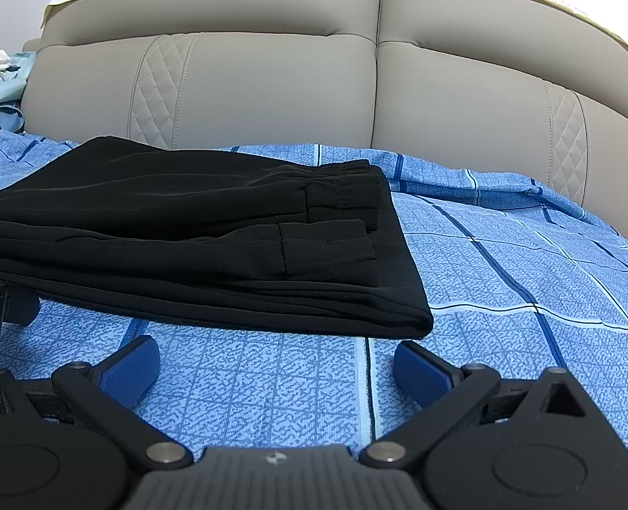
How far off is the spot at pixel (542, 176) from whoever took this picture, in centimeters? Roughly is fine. 51
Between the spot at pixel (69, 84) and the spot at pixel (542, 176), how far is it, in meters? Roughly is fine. 0.81
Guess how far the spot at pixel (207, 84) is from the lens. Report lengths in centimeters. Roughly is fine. 51
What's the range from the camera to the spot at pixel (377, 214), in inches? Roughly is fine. 8
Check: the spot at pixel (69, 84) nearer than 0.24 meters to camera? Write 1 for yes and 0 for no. 0
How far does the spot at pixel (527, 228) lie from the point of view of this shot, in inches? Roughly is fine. 14
